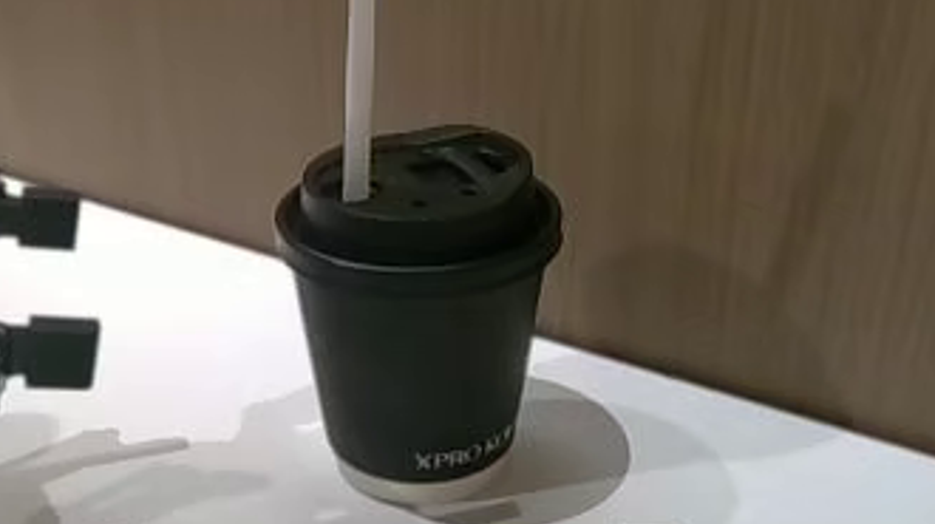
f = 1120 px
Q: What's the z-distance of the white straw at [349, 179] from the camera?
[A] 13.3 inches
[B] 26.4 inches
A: A
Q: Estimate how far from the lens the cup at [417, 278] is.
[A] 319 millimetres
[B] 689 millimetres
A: A
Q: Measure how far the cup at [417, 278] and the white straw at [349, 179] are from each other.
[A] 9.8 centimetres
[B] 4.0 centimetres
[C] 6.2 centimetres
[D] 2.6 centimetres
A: B
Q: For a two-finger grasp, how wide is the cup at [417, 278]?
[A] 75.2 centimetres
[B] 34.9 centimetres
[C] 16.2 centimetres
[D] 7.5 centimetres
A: D
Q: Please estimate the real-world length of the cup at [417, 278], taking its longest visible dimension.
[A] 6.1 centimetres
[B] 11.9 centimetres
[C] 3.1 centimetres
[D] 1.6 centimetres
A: B
